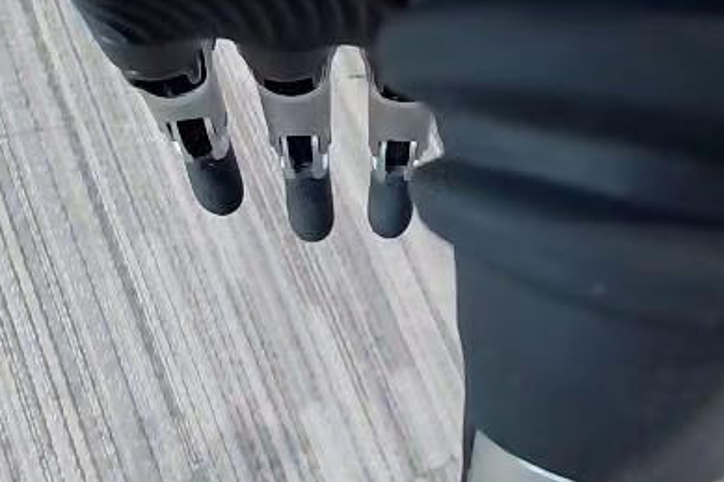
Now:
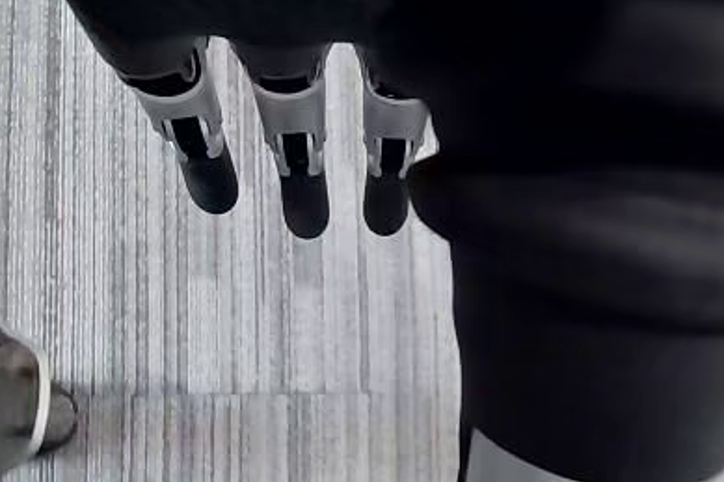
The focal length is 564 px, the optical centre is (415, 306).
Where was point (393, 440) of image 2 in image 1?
out of view
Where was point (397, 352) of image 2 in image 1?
hidden
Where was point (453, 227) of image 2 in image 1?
on the gripper
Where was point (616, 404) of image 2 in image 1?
on the gripper
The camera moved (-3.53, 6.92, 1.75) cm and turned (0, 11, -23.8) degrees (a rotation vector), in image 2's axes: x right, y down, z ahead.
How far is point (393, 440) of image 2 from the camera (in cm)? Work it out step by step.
In image 1: out of view, so can't triangulate
Estimated depth ≈ 60.0 cm
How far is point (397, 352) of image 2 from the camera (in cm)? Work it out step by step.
In image 1: hidden, so can't triangulate
Estimated depth ≈ 61.2 cm
